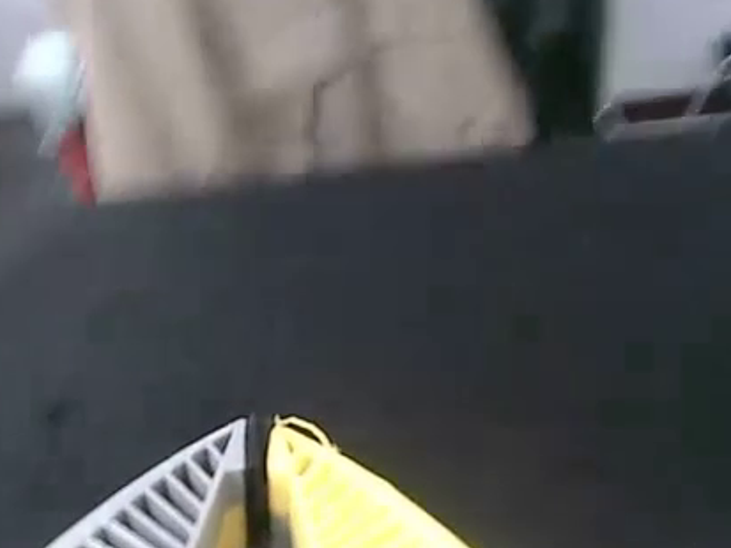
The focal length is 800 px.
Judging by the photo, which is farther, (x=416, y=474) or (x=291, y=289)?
(x=291, y=289)

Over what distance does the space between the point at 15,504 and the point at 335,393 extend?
0.537ft

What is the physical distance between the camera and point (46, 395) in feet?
1.397

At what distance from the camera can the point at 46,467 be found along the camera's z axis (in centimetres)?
38.6

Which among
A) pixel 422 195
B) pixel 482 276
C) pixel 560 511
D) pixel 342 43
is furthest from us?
pixel 342 43

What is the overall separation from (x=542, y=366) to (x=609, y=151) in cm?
21.0

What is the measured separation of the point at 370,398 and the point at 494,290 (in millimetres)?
102

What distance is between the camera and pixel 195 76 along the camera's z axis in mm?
614

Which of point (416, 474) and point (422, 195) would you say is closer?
point (416, 474)

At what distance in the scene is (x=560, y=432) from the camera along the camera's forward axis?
0.369 metres

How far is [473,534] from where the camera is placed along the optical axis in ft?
1.084

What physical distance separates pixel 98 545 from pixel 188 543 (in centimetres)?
1.1

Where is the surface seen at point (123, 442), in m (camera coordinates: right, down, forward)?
(-0.122, 0.085, 0.394)

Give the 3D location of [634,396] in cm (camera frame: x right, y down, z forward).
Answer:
(12.3, 5.7, 38.1)

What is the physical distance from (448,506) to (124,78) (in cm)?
43.1

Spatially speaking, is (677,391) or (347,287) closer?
(677,391)

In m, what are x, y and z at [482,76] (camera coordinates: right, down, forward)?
(0.091, -0.155, 0.653)

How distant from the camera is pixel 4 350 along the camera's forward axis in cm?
46.1

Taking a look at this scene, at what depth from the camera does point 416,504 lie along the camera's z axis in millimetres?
346

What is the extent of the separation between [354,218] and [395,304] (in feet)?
0.307

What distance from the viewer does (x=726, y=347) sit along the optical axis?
39.9cm

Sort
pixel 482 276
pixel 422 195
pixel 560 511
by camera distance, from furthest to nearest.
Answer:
pixel 422 195, pixel 482 276, pixel 560 511

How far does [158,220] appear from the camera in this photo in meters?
0.553
